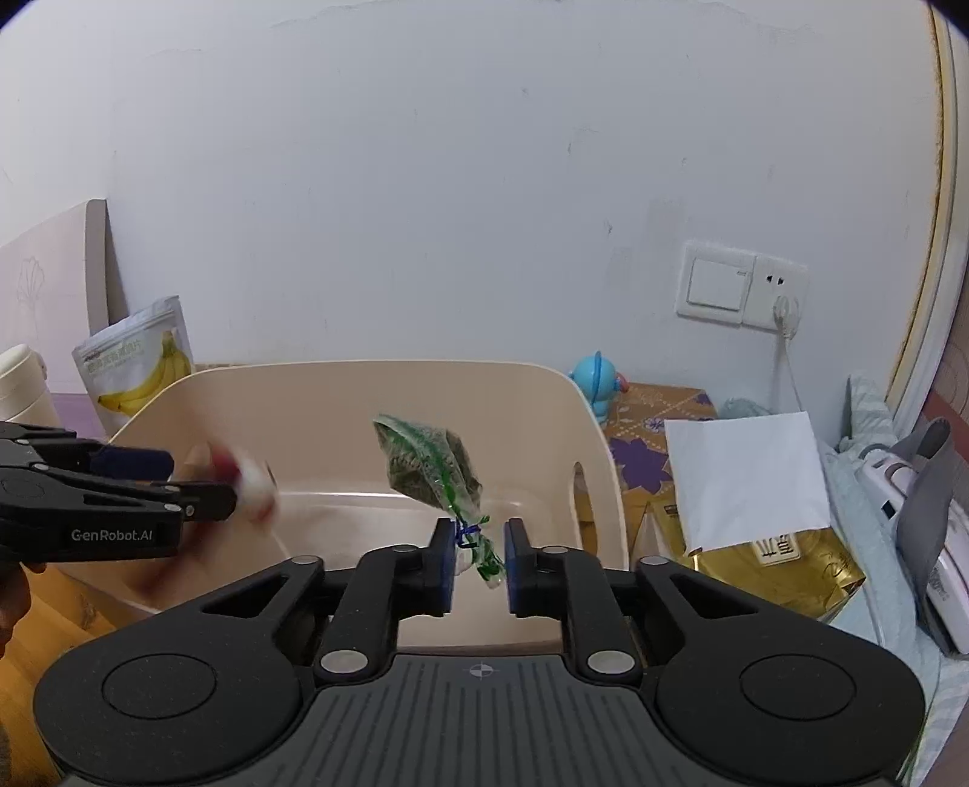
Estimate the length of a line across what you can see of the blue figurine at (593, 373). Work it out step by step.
Actual size ≈ 5.3 cm
Edge pixels: (583, 357), (611, 403)
Size in pixels = √((611 − 583)² + (403 − 357)²) = 54 px
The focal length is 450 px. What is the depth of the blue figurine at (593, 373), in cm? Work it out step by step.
Depth = focal length × actual size ÷ size in pixels = 450 × 5.3 ÷ 54 = 44.2 cm
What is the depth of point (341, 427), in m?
0.318
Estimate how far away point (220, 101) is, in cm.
36.4
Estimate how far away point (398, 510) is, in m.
0.333
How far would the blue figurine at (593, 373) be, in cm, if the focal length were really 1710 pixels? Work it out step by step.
Depth = focal length × actual size ÷ size in pixels = 1710 × 5.3 ÷ 54 = 167.8 cm
